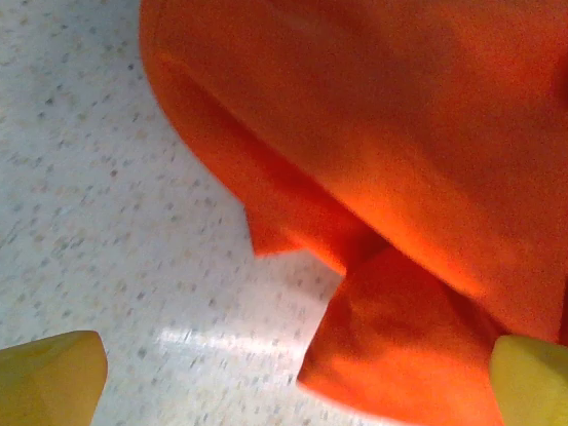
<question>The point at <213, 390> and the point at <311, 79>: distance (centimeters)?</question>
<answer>Roughly 15.5 cm.</answer>
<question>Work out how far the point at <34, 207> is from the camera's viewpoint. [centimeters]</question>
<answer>Roughly 17.4 cm.</answer>
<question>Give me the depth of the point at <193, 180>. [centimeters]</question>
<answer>Roughly 17.8 cm.</answer>
